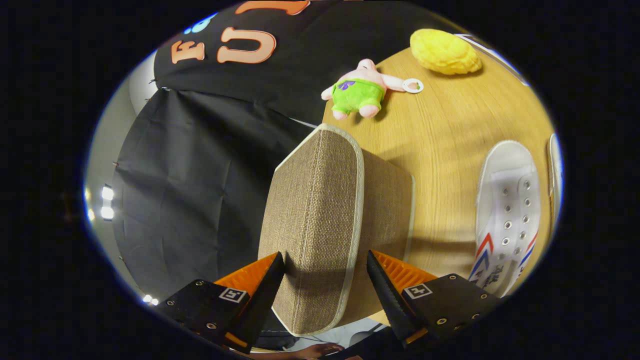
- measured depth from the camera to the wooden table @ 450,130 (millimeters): 211
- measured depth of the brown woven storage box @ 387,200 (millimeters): 211
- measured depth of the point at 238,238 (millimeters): 771
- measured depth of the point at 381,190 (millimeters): 206
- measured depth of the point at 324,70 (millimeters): 636
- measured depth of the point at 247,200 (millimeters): 840
